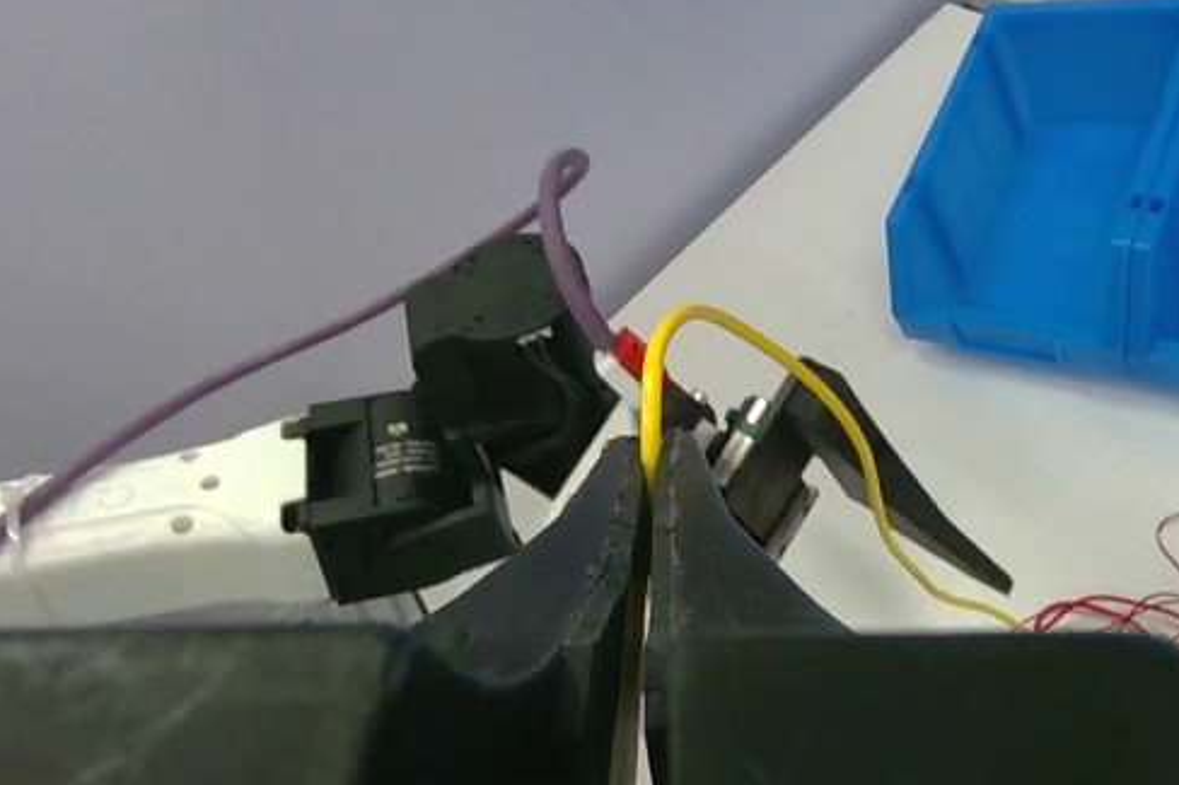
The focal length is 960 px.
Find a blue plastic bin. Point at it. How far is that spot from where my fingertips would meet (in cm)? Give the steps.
Where the fingertips would meet: pixel (657, 453), depth ≈ 14.9 cm
Blue plastic bin: pixel (1011, 225), depth ≈ 70.1 cm
Ahead = object depth − fingertip depth = 70.1 − 14.9 = 55.2 cm
Right of the fingertips ≈ 24.0 cm
Down from the fingertips ≈ -9.6 cm
Total distance = √(ahead² + right² + down²) = √(55.2² + 24.0² + (-9.6)²) = 61.0 cm
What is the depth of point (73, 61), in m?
0.56
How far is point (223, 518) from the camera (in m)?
0.35
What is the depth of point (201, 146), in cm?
62.6
